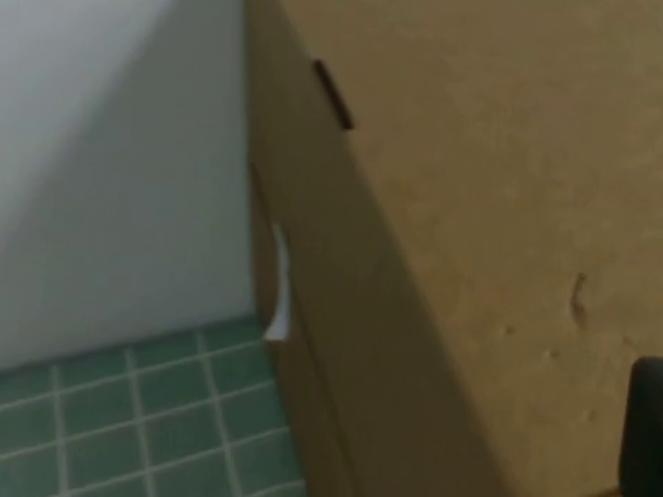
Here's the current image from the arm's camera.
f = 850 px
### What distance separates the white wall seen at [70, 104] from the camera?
19.5 in

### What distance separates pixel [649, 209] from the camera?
11.3 in

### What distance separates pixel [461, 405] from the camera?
9.4 in

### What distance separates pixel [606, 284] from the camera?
10.2 in

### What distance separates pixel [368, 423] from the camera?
14.0 in

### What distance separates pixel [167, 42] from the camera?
19.1 in

